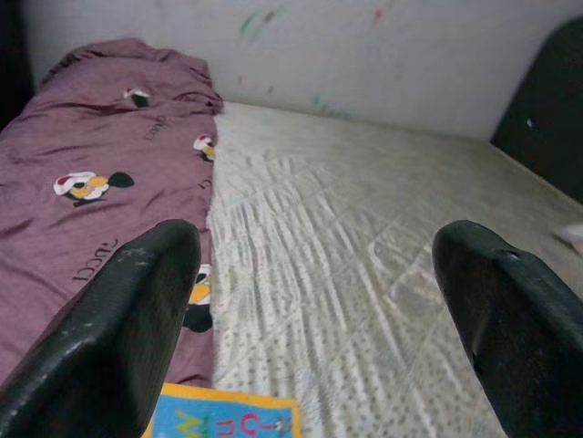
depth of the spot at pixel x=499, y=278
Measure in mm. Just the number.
73
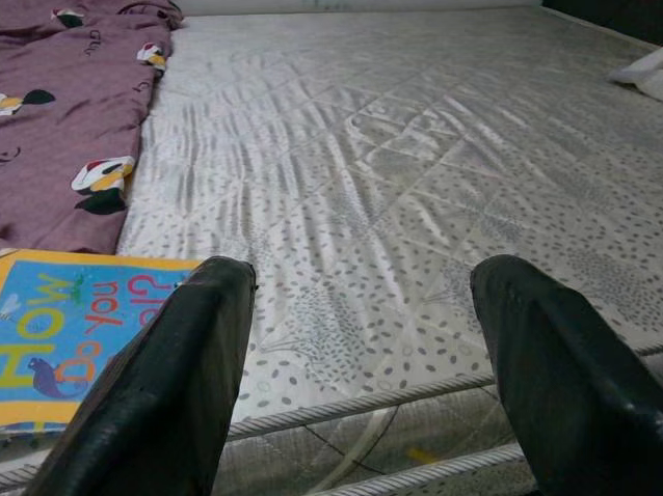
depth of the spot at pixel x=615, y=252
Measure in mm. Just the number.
464
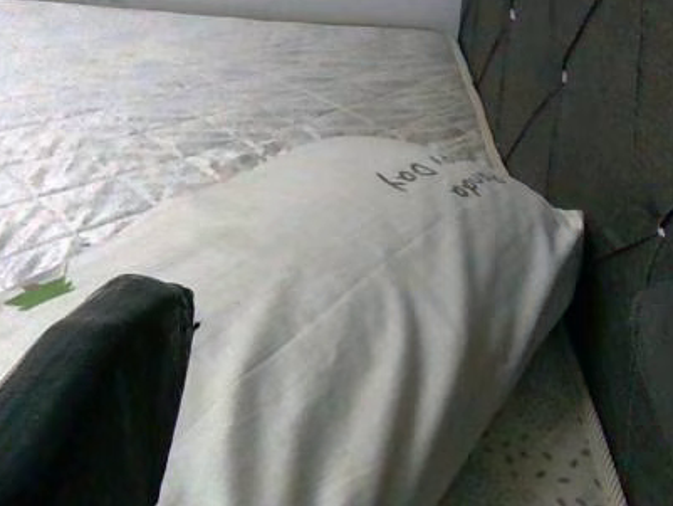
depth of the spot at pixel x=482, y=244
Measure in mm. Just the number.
505
